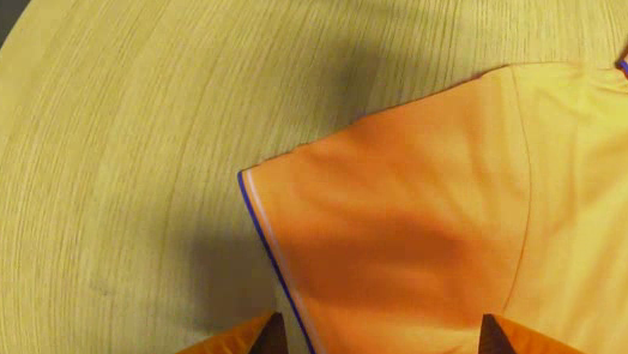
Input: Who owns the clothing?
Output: Can't tell from the photo.
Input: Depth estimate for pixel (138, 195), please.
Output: The depth of pixel (138, 195) is 0.180 metres.
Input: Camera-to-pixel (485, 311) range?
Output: The photo places pixel (485, 311) at a depth of 0.161 metres.
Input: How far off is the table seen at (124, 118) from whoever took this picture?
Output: The distance from the camera to the table seen at (124, 118) is 0.188 metres.
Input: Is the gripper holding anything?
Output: No, the gripper's fingers look open with nothing held between them.
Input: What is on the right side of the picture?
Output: It is an orange shirt, with one short sleeve spread out.
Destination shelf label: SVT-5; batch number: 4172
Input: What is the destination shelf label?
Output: The destination shelf label is SVT-5.
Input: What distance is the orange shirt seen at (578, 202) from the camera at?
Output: The estimated depth of the orange shirt seen at (578, 202) from the camera is 0.166 metres.
